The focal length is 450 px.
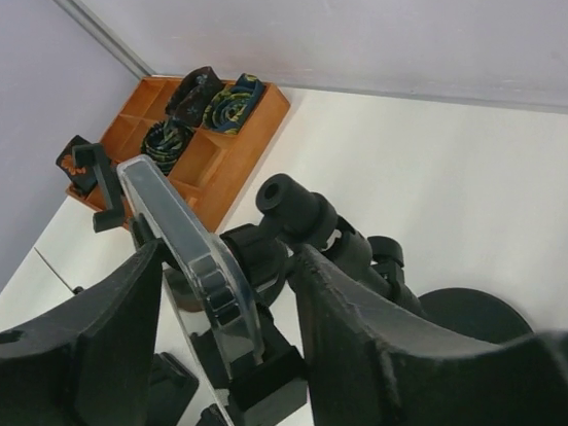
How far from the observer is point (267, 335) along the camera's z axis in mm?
137

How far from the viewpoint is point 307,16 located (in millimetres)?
502

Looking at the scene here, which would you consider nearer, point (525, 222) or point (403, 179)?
point (525, 222)

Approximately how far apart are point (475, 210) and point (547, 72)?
5.22 inches

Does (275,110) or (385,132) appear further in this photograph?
(275,110)

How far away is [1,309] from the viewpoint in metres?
0.768

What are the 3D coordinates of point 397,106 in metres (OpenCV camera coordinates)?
(0.127, -0.121, 0.518)

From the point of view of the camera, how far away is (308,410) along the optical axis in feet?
1.323

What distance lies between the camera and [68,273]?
708 millimetres

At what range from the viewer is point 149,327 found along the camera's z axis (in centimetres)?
11.5

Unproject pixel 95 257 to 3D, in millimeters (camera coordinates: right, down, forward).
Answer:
(-304, 72, 687)

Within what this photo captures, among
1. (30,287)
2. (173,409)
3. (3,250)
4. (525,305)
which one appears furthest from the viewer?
(3,250)

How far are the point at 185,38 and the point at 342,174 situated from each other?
0.384 meters

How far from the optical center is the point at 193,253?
0.428 feet

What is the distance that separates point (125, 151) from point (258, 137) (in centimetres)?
26.9

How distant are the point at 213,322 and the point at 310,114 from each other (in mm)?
492

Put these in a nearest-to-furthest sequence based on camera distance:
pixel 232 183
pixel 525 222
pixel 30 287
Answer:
pixel 525 222 → pixel 232 183 → pixel 30 287

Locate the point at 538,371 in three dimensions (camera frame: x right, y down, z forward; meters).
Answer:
(0.020, 0.013, 0.038)

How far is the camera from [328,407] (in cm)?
9.9

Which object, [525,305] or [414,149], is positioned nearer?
[525,305]

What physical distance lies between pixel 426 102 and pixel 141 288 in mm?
457

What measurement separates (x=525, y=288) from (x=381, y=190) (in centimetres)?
16.2

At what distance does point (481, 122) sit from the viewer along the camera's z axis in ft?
1.489
